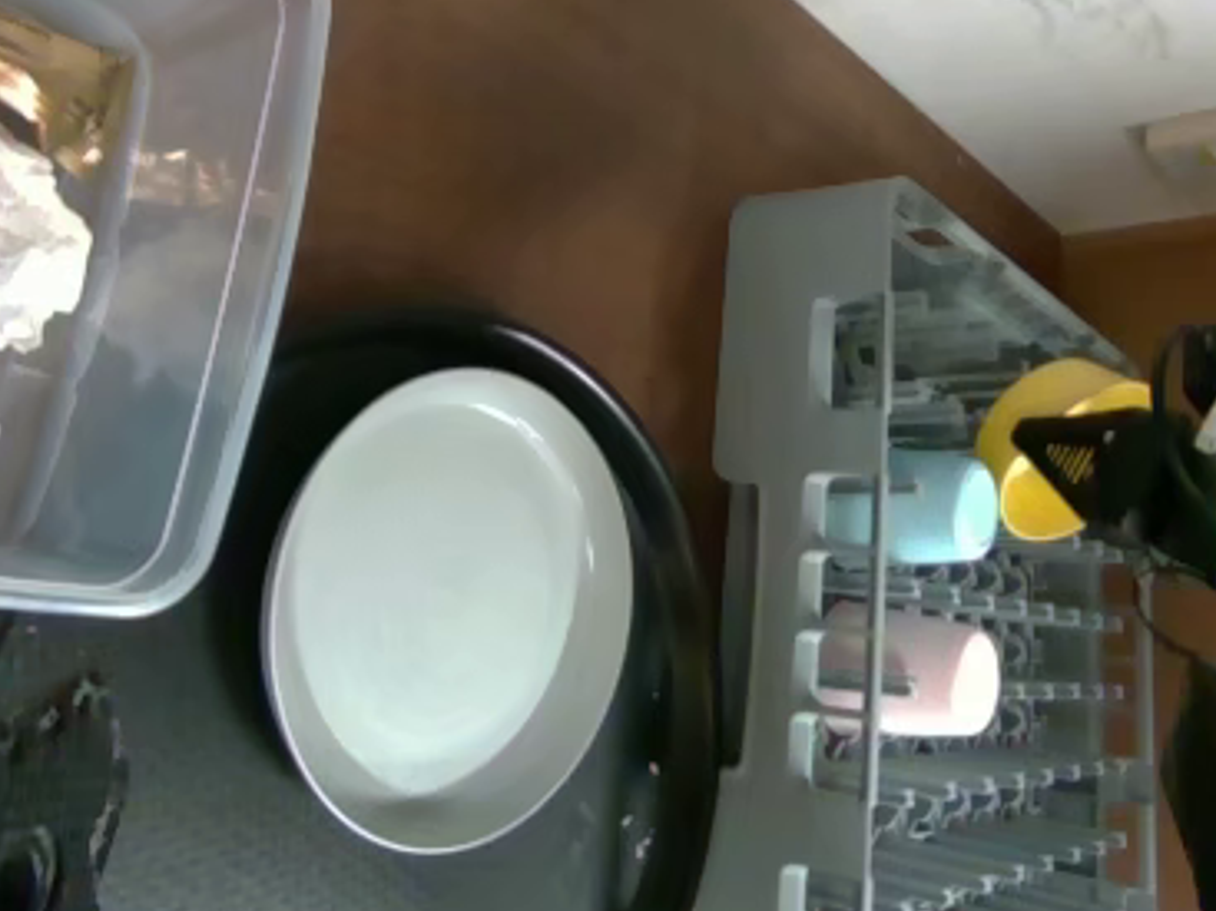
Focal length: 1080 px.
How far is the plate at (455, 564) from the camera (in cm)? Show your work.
Real size ~ 18.7 cm
Opposite edges: (377, 840), (519, 377)
Size in pixels = sqrt((519 - 377)**2 + (840 - 377)**2) = 484 px
Distance from the camera = focal length * real size / size in pixels = 1080 * 18.7 / 484 = 41.7 cm
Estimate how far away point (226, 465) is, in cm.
26.6
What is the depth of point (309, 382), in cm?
40.3
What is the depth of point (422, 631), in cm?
43.4
